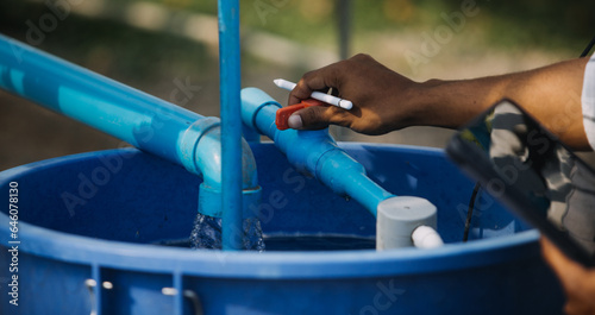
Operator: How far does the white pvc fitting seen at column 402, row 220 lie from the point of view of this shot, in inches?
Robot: It's roughly 77.4 inches from the lens.
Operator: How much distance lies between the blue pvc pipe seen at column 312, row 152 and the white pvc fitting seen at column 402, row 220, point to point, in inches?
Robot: Straight line: 14.2 inches.
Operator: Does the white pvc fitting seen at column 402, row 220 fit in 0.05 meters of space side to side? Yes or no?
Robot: no
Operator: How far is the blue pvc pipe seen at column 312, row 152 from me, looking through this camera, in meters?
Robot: I'd say 2.274 meters.
